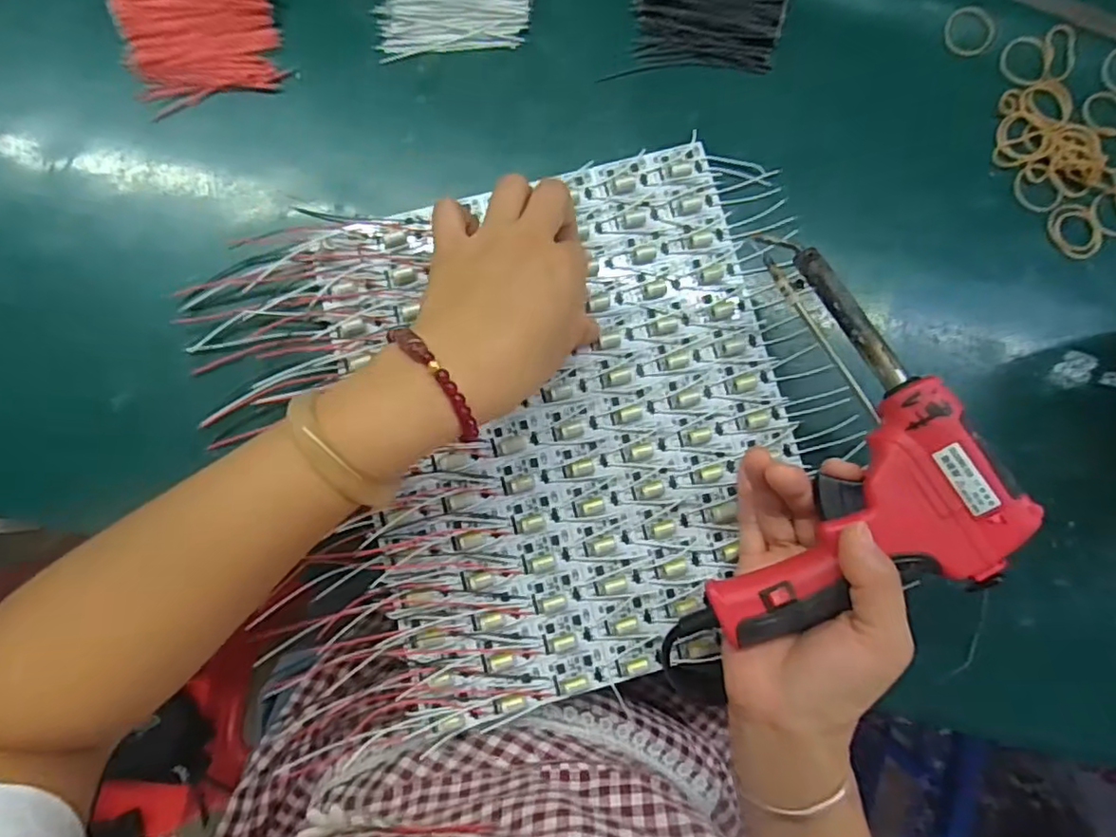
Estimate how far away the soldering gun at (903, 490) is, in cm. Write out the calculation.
Edge pixels: (817, 251), (709, 705)
Real span ~ 23.3 cm
Span in pixels = sqrt((817 - 709)**2 + (705 - 251)**2) = 467 px
Focal length ~ 620 px
Distance = focal length * real span / span in pixels = 620 * 23.3 / 467 = 30.9 cm
